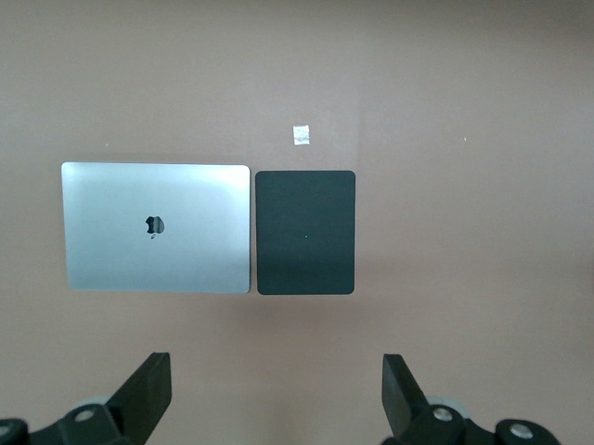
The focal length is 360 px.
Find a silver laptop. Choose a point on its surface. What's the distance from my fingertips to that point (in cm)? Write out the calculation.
Where the fingertips would meet: at (277, 362), depth ≈ 16.4 cm
Silver laptop: at (149, 226), depth ≈ 58.7 cm
Ahead = object depth - fingertip depth = 58.7 - 16.4 = 42.3 cm
Right of the fingertips ≈ -23.5 cm
Down from the fingertips ≈ -6.2 cm
Total distance = √(ahead² + right² + down²) = √(42.3² + (-23.5)² + (-6.2)²) = 48.8 cm
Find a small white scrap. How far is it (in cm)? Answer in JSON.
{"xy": [300, 130], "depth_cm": 57.5}
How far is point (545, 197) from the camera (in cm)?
59.0
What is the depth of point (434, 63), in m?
0.563
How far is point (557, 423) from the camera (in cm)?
63.9
